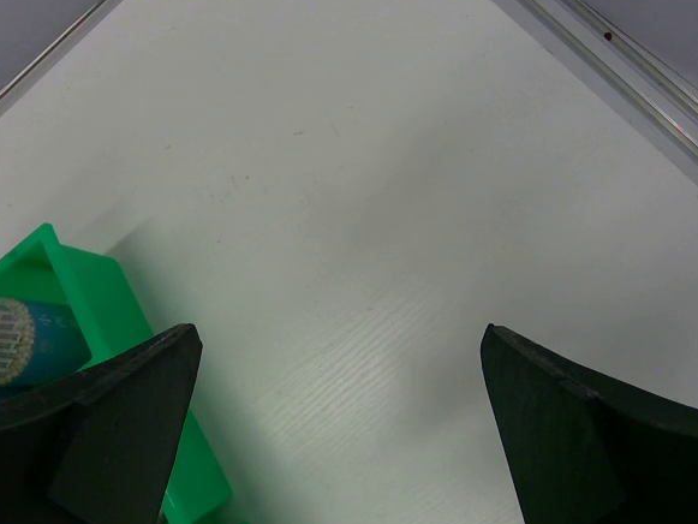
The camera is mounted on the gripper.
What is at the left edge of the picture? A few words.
A green plastic bin with an item inside
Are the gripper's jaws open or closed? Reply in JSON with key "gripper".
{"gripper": "open"}
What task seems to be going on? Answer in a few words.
Possibly picking or placing items at a bin
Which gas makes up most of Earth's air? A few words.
Nitrogen
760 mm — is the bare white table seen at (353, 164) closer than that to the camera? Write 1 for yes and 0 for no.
1
